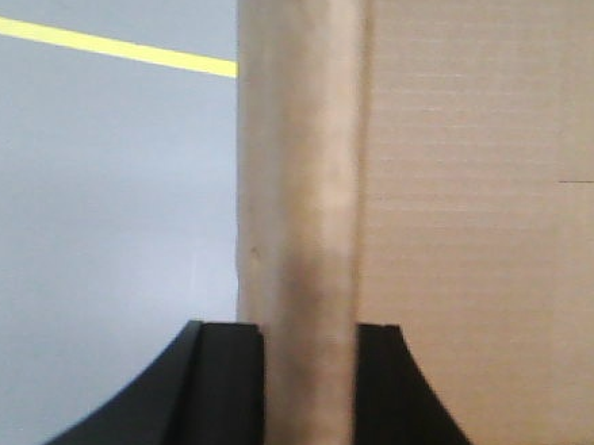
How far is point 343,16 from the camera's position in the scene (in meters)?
0.080

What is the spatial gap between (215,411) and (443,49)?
25.1 cm

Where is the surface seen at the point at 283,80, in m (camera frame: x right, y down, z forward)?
(-0.002, -0.019, 0.088)

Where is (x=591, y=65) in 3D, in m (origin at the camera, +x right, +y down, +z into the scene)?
(0.137, -0.073, 0.318)

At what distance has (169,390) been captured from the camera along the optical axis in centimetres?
8.9

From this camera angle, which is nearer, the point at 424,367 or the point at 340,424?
the point at 340,424

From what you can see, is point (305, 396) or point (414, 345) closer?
point (305, 396)

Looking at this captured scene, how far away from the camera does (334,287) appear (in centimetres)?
8.5

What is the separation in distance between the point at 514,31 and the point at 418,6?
0.046 metres

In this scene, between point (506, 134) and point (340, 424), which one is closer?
point (340, 424)

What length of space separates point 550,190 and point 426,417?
0.832 ft

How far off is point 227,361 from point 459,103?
23.4 cm

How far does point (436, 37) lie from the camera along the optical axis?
30.5cm

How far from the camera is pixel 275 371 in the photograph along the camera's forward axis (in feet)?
0.297

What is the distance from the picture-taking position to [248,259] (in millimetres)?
148

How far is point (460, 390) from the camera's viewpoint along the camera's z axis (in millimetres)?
314

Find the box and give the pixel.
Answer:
[306,176]

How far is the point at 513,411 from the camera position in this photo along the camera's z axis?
321mm
